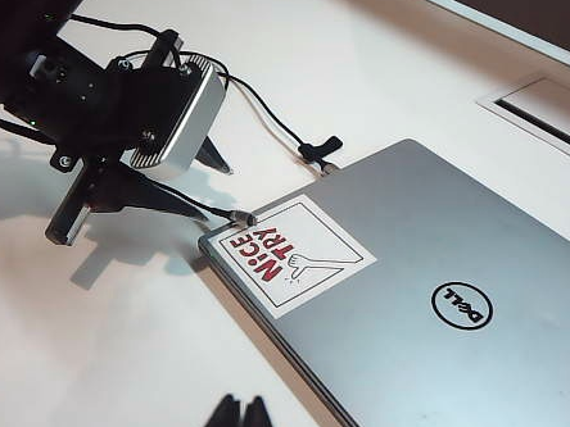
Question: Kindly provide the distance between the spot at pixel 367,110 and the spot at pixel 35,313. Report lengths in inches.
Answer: 14.6 inches or so.

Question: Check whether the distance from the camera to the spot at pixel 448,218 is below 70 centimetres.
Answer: yes

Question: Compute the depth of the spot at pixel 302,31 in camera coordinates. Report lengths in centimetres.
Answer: Close to 74.4 centimetres.

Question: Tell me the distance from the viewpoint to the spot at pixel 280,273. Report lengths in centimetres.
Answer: Close to 41.4 centimetres.

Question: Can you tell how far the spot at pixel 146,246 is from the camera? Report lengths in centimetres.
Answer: I'd estimate 45.9 centimetres.

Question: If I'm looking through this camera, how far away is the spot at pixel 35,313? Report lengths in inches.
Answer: Its depth is about 16.2 inches.

